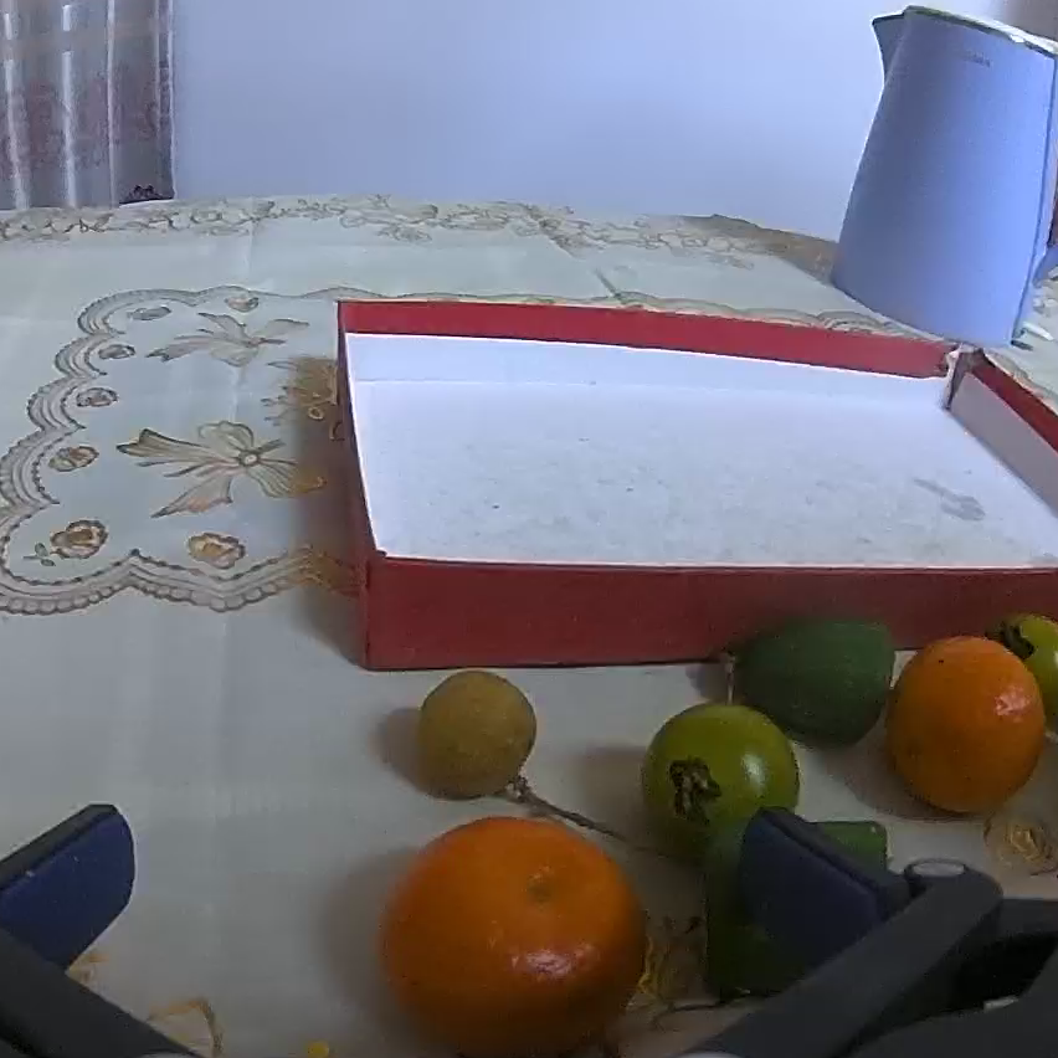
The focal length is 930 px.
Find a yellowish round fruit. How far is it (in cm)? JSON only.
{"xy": [477, 734], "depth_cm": 19.2}
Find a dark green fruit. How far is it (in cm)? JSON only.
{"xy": [820, 673], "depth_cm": 21.7}
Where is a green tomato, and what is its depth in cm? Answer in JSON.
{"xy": [719, 777], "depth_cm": 17.7}
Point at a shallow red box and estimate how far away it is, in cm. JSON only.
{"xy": [765, 616], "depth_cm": 23.5}
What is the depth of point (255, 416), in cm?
34.7
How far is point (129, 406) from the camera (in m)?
0.349
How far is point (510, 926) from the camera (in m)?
0.141
